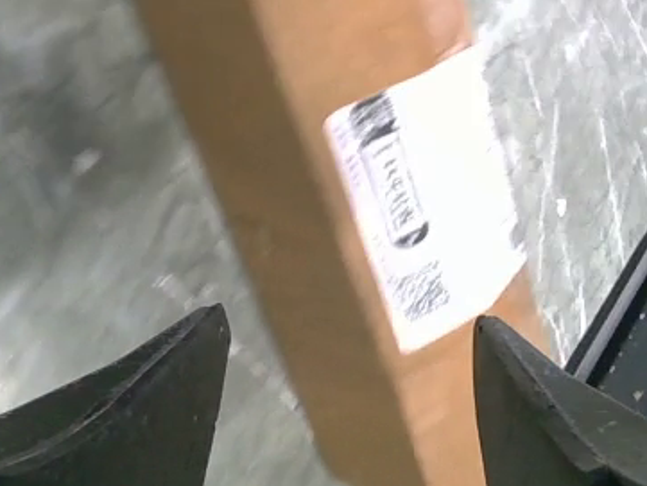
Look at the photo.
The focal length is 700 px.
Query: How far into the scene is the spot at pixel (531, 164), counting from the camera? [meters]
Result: About 0.348 meters.
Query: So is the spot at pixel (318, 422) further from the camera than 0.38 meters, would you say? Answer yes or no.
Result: no
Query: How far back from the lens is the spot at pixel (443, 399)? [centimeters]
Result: The depth is 22.2 centimeters.
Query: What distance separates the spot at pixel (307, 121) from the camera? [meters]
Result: The camera is 0.183 meters from the spot at pixel (307, 121).
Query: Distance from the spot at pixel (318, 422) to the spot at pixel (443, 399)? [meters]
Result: Looks like 0.061 meters.
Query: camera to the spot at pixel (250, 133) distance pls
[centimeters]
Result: About 19.9 centimeters.
